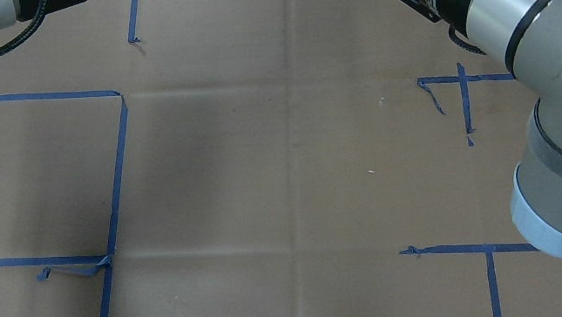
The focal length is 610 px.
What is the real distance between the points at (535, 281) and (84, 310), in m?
0.57
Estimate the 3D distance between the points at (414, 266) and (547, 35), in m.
0.48
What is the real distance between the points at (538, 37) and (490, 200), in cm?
48.3
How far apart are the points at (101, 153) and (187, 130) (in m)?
0.13
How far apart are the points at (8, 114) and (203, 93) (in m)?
0.29
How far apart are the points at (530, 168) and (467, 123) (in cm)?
43.5
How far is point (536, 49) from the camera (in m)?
0.37
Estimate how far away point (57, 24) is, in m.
0.95
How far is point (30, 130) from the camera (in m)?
0.88
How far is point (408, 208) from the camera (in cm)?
80.0
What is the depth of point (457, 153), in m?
0.83
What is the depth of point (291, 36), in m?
0.92
